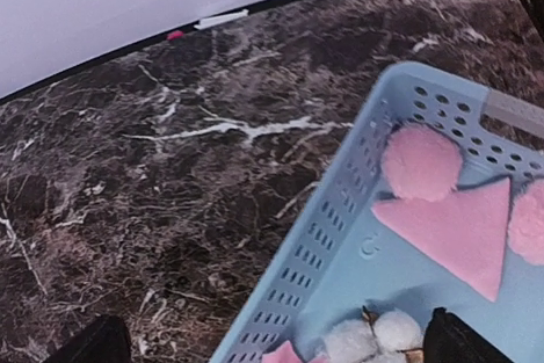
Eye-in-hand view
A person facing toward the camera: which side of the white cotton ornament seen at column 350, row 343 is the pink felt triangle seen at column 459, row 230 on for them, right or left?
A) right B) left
B) left
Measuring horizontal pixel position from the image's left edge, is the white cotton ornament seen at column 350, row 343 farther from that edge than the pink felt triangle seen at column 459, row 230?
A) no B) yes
A) no
